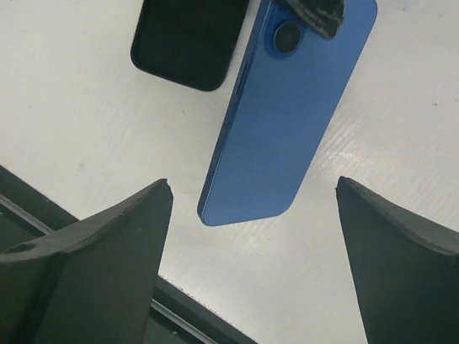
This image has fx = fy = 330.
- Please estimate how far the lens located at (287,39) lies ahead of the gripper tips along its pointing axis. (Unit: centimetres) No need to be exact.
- 6 centimetres
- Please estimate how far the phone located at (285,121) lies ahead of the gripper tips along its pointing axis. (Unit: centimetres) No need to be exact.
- 4 centimetres
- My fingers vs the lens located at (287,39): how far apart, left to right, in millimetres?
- 16 millimetres right
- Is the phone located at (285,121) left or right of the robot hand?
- Right
